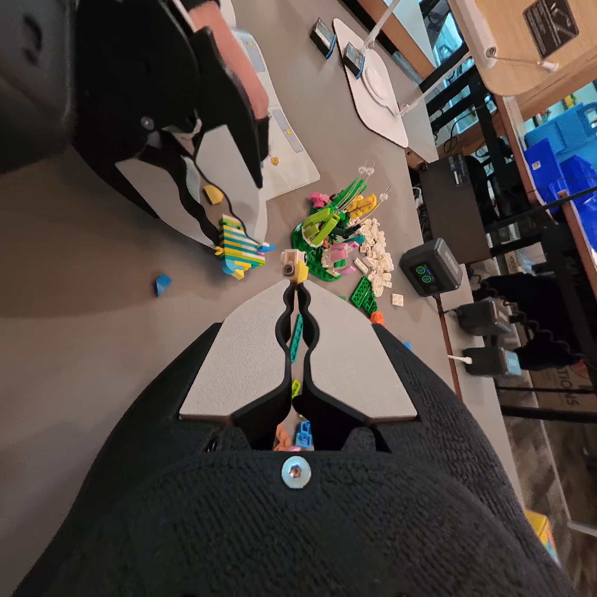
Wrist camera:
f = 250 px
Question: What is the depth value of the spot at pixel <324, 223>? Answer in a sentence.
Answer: The camera is 25.2 centimetres from the spot at pixel <324, 223>.

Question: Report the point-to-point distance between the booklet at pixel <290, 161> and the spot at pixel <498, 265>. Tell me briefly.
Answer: Around 387.7 centimetres, point to point.

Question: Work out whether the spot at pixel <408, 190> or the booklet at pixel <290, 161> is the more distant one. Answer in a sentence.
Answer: The spot at pixel <408, 190>, it's more distant.

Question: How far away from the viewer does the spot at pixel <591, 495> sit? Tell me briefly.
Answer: 291.7 centimetres from the camera.

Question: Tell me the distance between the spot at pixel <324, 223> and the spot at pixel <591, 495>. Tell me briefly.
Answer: 491.8 centimetres or so.

